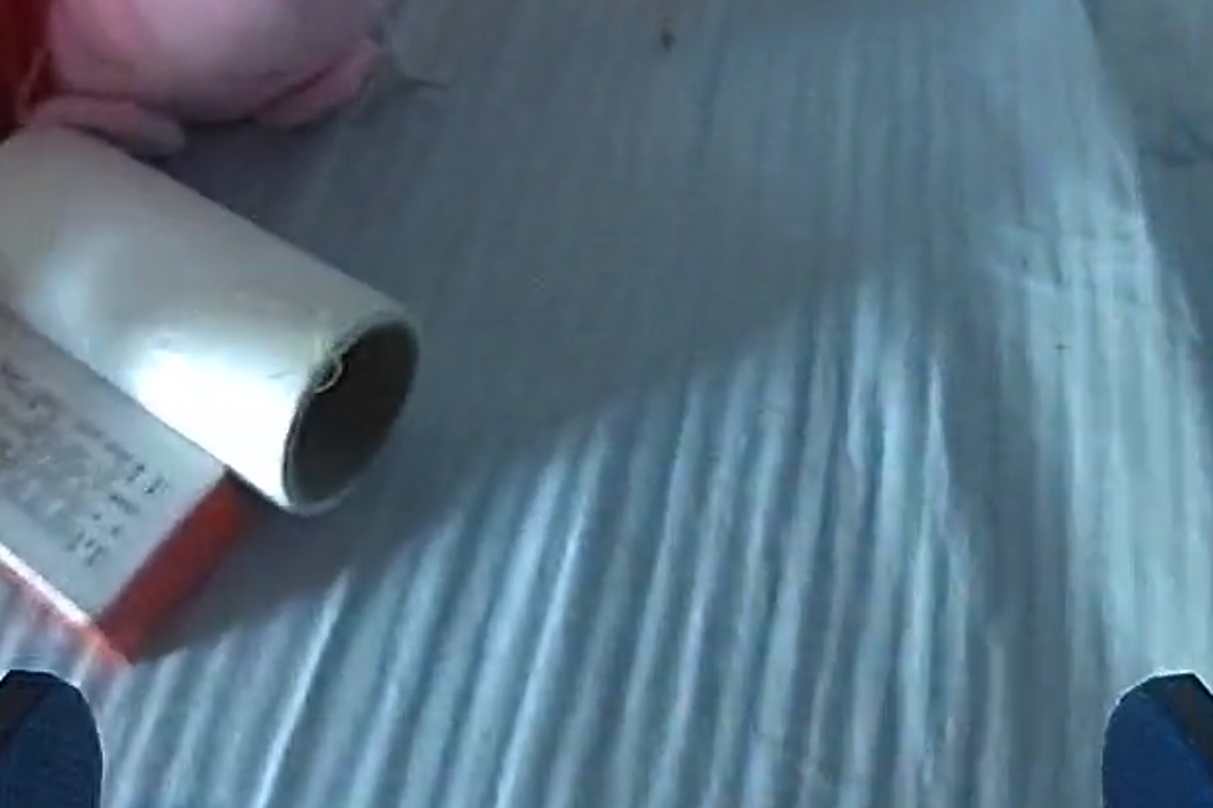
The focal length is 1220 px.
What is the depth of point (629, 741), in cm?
21.1
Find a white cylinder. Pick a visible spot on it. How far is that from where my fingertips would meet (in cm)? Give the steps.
Where the fingertips would meet: pixel (614, 665), depth ≈ 12.9 cm
White cylinder: pixel (236, 338), depth ≈ 21.2 cm
Forward = object depth − fingertip depth = 21.2 − 12.9 = 8.3 cm
Right of the fingertips ≈ -6.7 cm
Down from the fingertips ≈ -3.5 cm
Total distance = √(forward² + right² + down²) = √(8.3² + (-6.7)² + (-3.5)²) = 11.2 cm
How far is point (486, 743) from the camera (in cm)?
20.9
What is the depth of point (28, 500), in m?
0.210
